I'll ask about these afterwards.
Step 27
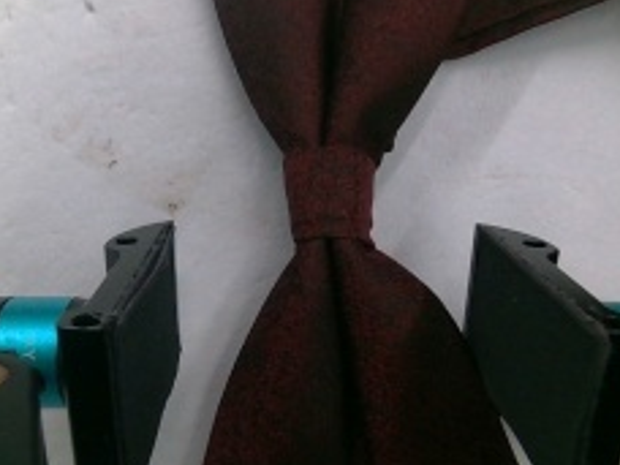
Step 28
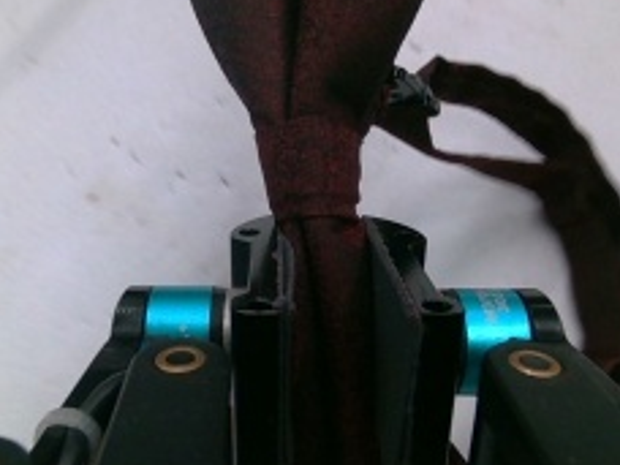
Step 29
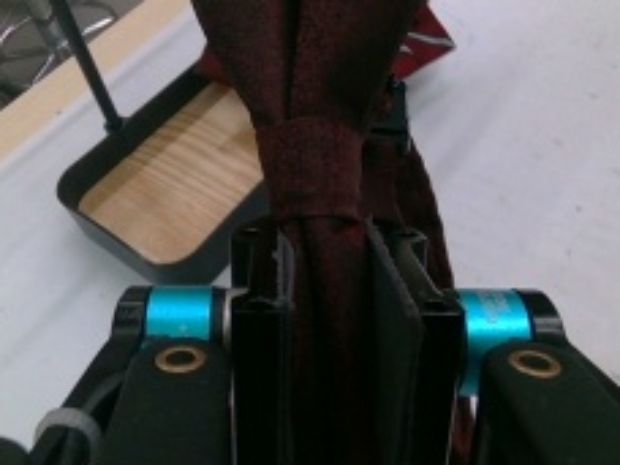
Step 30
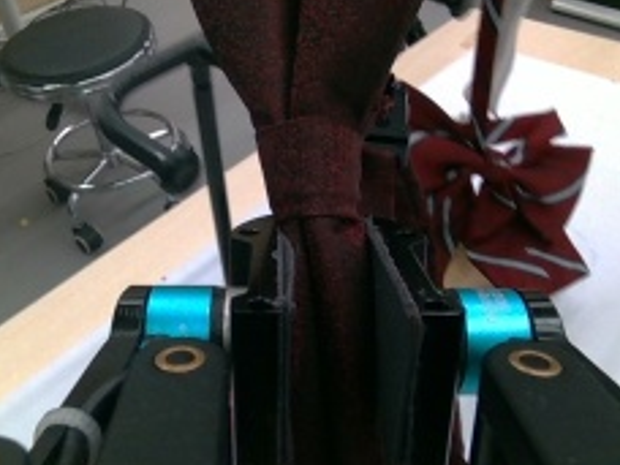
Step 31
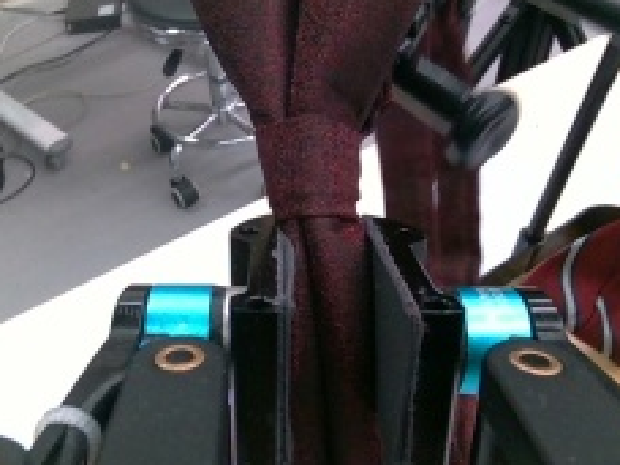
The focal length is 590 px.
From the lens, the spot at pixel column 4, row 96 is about 1.518m away.
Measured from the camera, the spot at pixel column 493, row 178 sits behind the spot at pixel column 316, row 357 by 0.284m.
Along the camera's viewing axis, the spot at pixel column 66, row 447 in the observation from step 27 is 0.093m out.
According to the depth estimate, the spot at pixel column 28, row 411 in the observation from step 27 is 0.059m from the camera.
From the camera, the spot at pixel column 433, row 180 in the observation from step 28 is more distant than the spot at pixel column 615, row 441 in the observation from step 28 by 0.123m.
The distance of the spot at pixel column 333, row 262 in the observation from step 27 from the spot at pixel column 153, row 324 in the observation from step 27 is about 0.028m.
